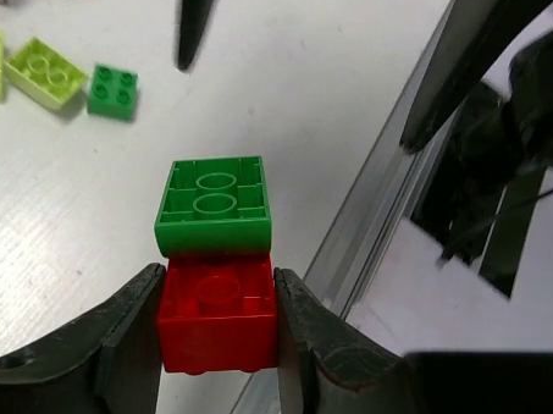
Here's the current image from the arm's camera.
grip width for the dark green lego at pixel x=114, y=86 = 32 millimeters
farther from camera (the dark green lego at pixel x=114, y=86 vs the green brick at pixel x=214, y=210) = the dark green lego
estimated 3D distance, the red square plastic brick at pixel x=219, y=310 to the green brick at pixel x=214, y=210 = 34 millimeters
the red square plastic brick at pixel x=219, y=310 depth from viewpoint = 130 millimeters
